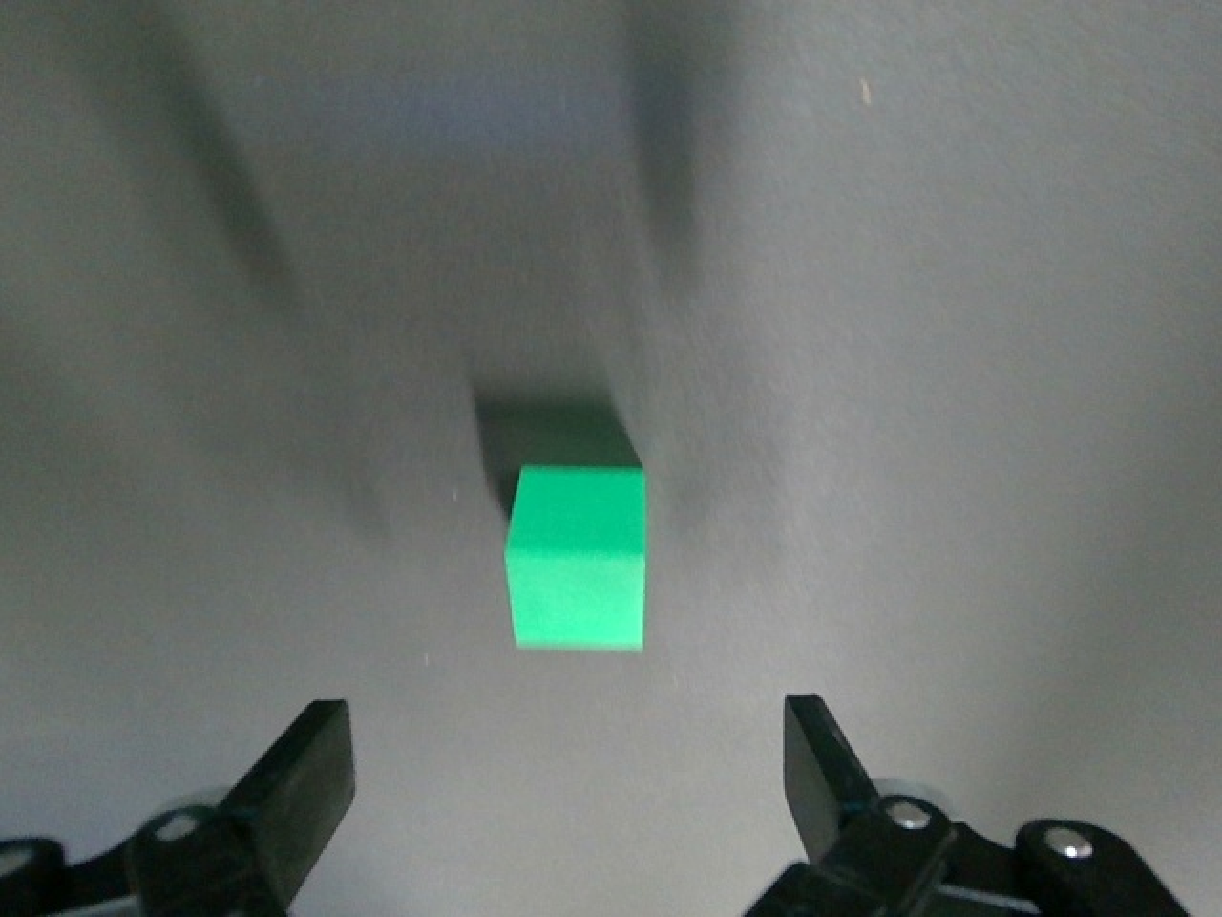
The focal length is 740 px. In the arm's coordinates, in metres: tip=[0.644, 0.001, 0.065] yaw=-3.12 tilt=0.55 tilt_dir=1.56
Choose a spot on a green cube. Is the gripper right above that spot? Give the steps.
Green cube: at (575, 549)
Going straight down, the gripper lands at: (578, 618)
Gap right in the image ≈ 0.000 m
Gap up in the image ≈ 0.021 m
Image right, in the arm's axes = (cos(yaw), sin(yaw)) = (cos(-3.12), sin(-3.12)) = (-1.000, -0.022)
Image up, in the arm's axes = (-sin(yaw), cos(yaw)) = (0.022, -1.000)
Move = gap right × image right + gap up × image up = 0.000 × (-1.000, -0.022) + 0.021 × (0.022, -1.000) = (0.000, -0.021) m
Goal = tip + move = (0.644, 0.001) + (0.000, -0.021) = (0.644, -0.020) m
Distance to move = √(0.000² + (-0.021)²) = 0.021 m
Lined up (within 0.02 m)? 0.021 ≥ 0.02, so no
